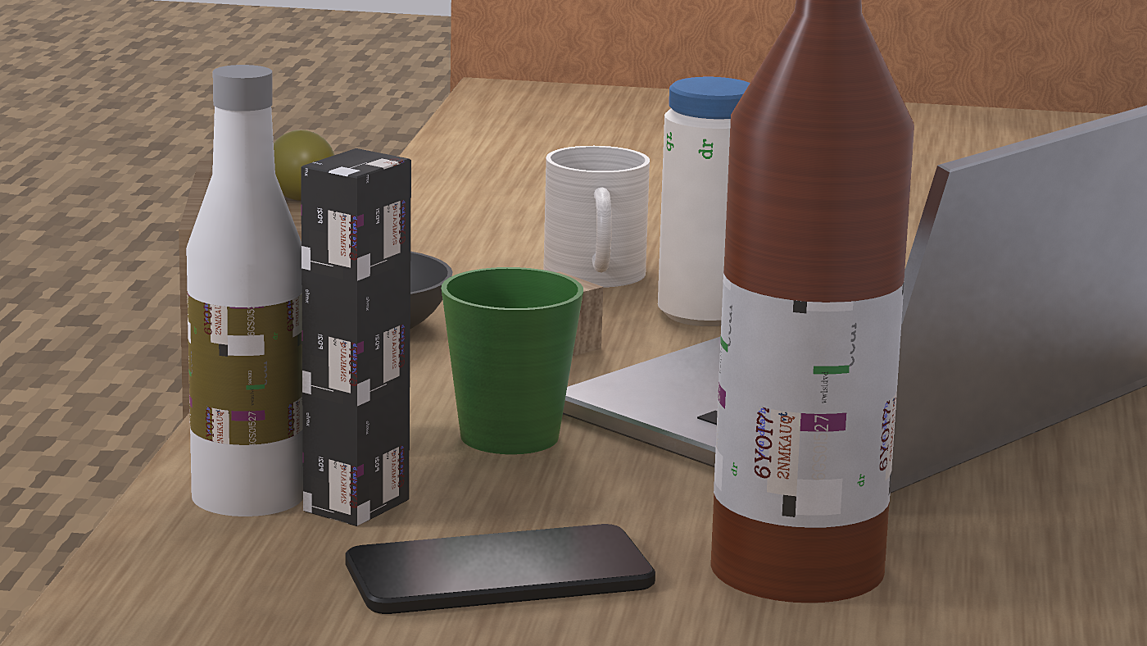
Do you know how wide the cup at [510, 354] is, in m?

The width of the cup at [510, 354] is 0.07 m.

Do you know how wide the box at [355, 334] is, in m?

The width of the box at [355, 334] is 0.06 m.

how long is the cup at [510, 354]
(Unit: m)

In real life, the cup at [510, 354] is about 0.11 m long.

From where the camera stands, is the mug at [596, 214] or the box at [355, 334] closer?

Depth-wise, of the mug at [596, 214] and the box at [355, 334], the nearer is the box.

I want to know how far the jar is from the camera. (Unit: m)

The jar lies at roughly 1.70 m from the camera.

